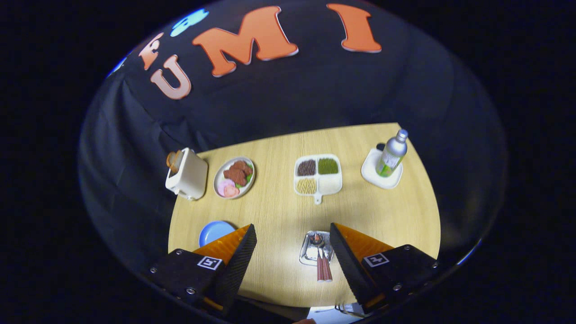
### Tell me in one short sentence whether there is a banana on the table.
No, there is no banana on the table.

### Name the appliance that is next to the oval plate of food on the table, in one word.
Toaster

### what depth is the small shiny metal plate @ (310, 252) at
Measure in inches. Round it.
The small shiny metal plate @ (310, 252) appears at a camera distance of 13 in.

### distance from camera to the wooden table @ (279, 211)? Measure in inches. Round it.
The distance between the lens and the wooden table @ (279, 211) is 18 in.

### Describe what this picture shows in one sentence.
A fisheye view shows a gripper's two orange-and-black jaws over a wooden table with a toaster, a plate of food, a divided dish, a bottle and utensils, in front of a dark cloth with large letters on it.

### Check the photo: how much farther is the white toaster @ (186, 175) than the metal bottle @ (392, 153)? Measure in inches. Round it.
With the metal bottle @ (392, 153) set to zero depth, the white toaster @ (186, 175) sits at 8 in.

